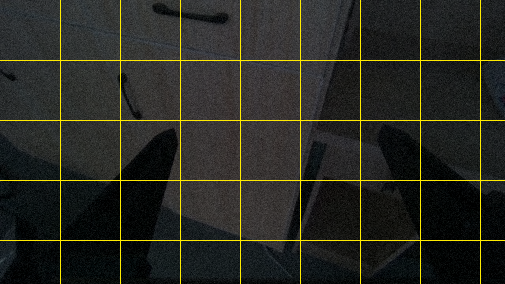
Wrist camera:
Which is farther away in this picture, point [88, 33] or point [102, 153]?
Point [102, 153]
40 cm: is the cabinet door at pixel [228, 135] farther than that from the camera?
Yes
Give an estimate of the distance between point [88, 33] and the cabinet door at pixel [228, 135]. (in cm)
36.4 cm
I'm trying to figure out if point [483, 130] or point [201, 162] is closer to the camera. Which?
Point [483, 130]
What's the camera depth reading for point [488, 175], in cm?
42.6 cm
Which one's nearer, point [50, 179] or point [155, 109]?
Point [155, 109]
